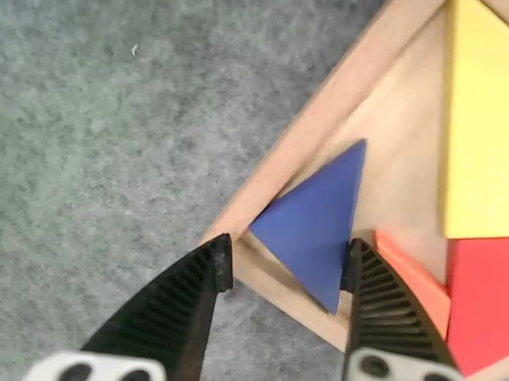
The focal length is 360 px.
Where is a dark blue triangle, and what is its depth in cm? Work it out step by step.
Location: (305, 226)
Endpoints: (264, 211), (351, 227)
Size in pixels = √((351 − 264)² + (227 − 211)²) = 88 px
True size ≈ 3.1 cm
Distance from the camera = focal length × true size ÷ size in pixels = 360 × 3.1 ÷ 88 = 12.7 cm
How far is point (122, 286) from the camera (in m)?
0.17
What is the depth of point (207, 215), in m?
0.14
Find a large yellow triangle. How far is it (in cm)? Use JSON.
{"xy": [474, 202], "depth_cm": 11.2}
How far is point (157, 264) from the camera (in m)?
0.16
